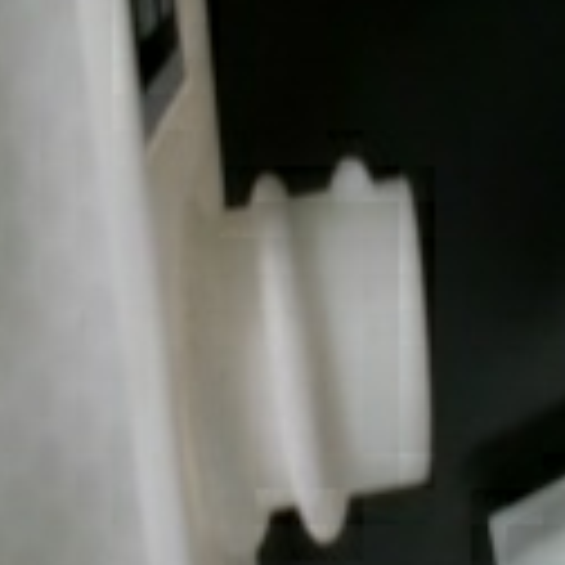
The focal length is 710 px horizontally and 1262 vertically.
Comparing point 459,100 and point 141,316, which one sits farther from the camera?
point 459,100

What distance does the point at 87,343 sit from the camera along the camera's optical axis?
11.5 centimetres

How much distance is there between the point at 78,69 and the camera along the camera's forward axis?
0.352 ft

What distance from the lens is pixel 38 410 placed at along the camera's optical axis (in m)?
0.117

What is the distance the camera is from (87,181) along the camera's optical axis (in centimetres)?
11.0

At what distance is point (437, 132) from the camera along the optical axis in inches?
4.24

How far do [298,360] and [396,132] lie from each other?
0.041m

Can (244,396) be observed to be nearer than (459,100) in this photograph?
Yes

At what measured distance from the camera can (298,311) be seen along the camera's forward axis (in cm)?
7.6

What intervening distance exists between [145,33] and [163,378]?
0.063 feet

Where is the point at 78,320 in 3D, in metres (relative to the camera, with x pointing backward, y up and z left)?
(-0.114, -0.003, 0.032)

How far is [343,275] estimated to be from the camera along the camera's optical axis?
0.252ft

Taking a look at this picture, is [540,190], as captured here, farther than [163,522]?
Yes

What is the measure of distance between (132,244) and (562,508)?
76mm

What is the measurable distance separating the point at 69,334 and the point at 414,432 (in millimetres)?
61

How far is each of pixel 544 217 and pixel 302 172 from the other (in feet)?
0.126

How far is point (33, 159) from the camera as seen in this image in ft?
0.361

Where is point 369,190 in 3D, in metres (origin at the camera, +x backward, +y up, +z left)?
(-0.080, 0.006, -0.010)

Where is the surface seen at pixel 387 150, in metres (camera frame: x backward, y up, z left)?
(-0.108, 0.011, -0.016)

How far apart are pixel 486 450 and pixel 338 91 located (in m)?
0.042

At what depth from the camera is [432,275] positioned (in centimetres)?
11.2
